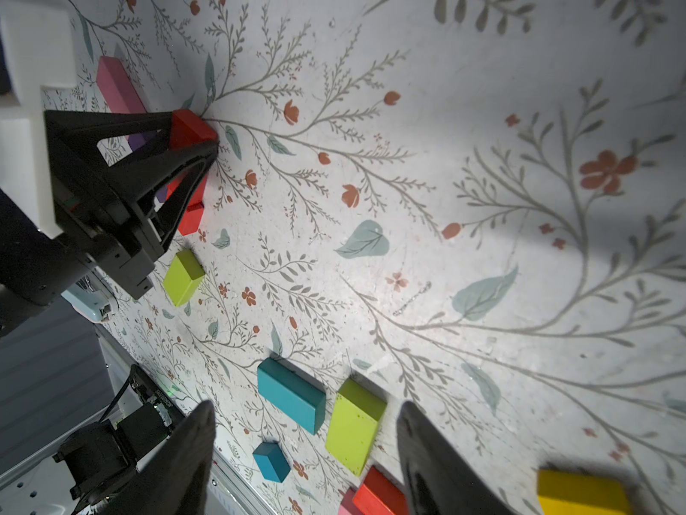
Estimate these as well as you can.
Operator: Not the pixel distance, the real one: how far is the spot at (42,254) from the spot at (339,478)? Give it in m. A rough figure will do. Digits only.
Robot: 0.26
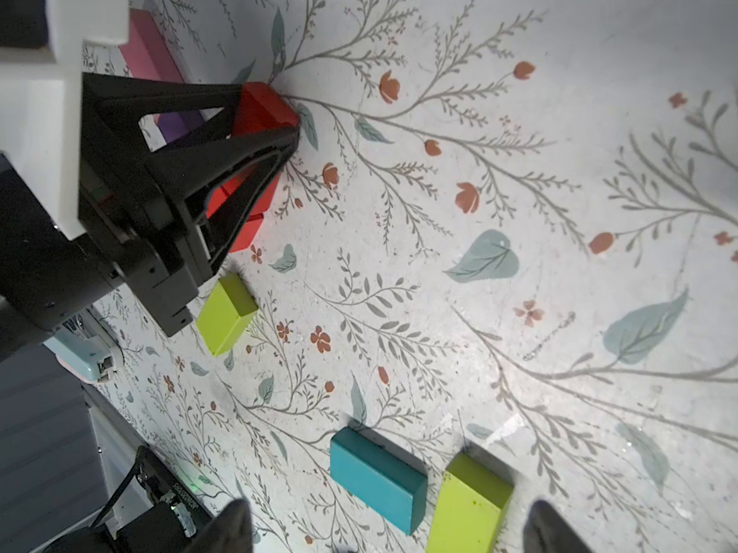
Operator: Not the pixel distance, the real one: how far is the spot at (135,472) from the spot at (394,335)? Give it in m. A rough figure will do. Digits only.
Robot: 0.47
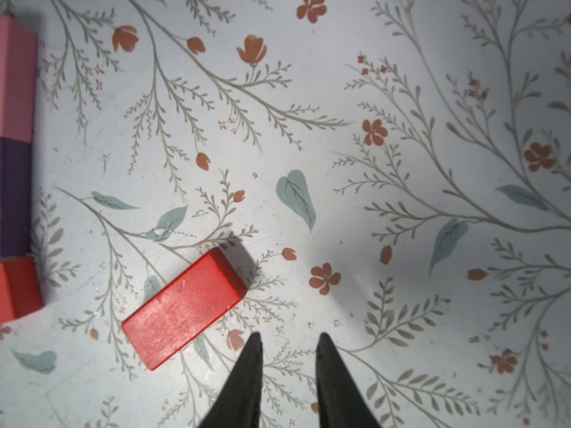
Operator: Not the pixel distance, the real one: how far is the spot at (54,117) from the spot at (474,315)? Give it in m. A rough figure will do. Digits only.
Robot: 0.26
